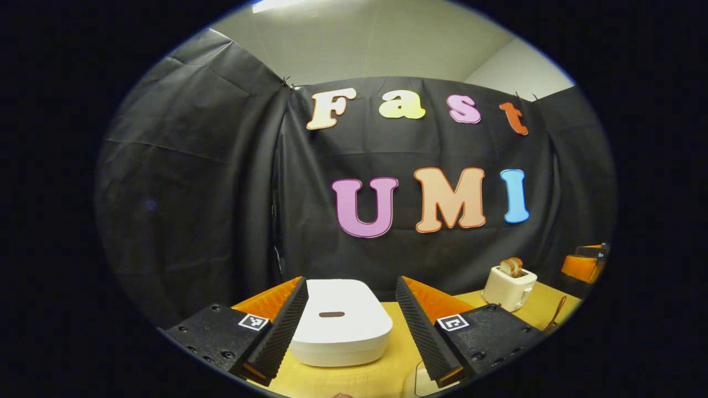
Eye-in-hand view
How far is the spot at pixel 296,79 from me, looking through this camera? (in m) No need to be exact.
Approximately 1.00 m
Give the depth of the spot at pixel 269,243 relative to the camera. (in m) No need to be exact.
Approximately 0.76 m
The spot at pixel 241,104 vs the spot at pixel 451,92: is the first one farther from the camera? Reply YES or NO.
NO
What is the depth value of the spot at pixel 355,182? (in m) No need to be exact.
Approximately 0.82 m
Which of these is closer to the viewer: the spot at pixel 367,230 or the spot at pixel 207,165?
The spot at pixel 207,165
What's the spatial distance between the spot at pixel 241,104 and the spot at pixel 207,165? (in m) No need to be exact.
Approximately 0.36 m
